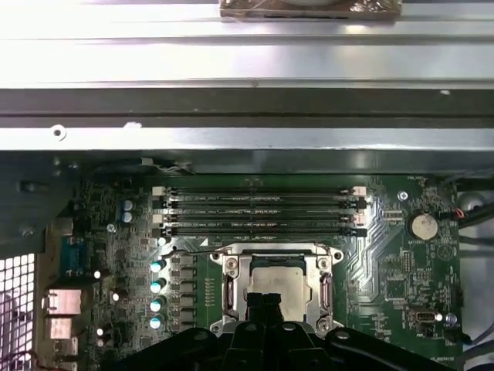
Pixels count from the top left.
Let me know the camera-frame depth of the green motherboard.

About 236 millimeters.

